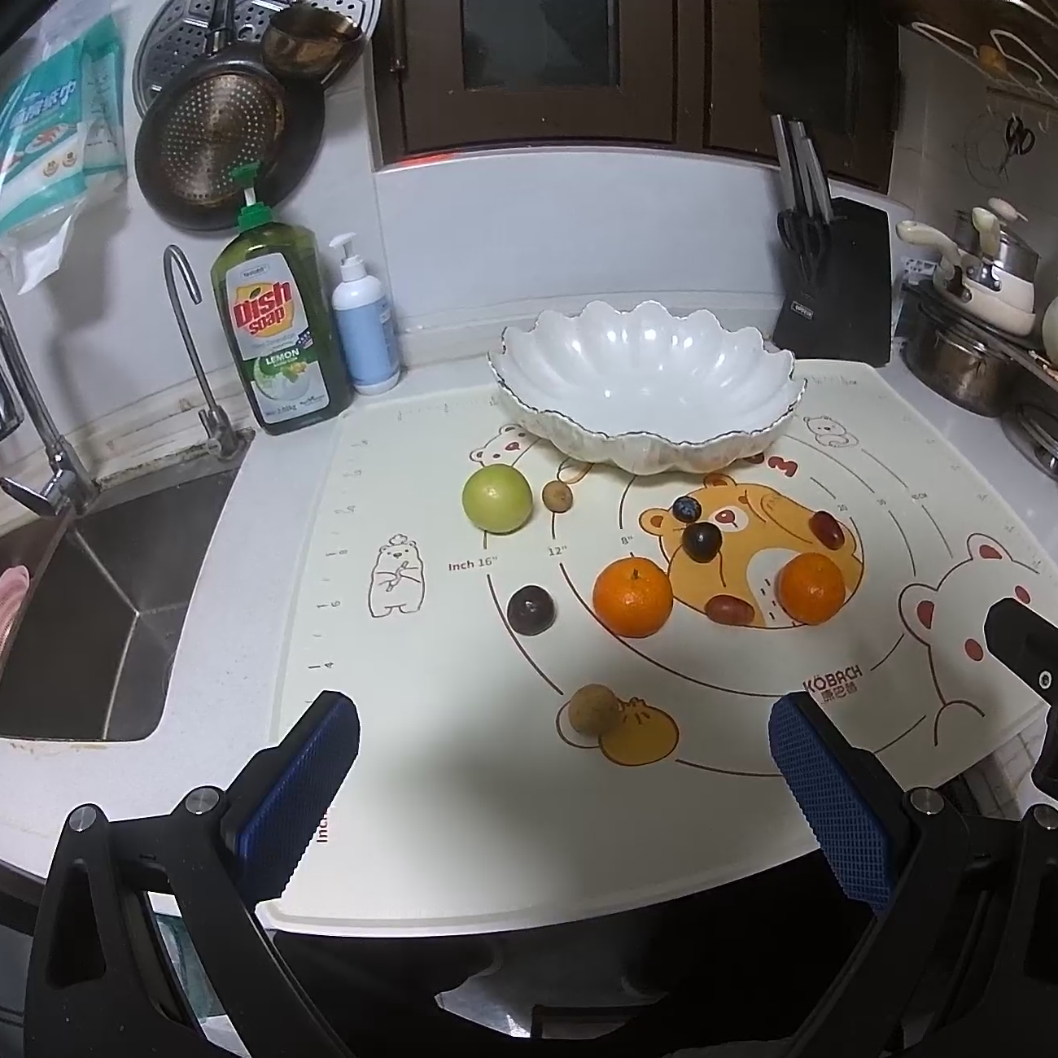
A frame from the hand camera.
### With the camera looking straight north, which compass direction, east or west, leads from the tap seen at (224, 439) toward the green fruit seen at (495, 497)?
east

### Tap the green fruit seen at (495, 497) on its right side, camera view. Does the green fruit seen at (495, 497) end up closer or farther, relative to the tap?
closer

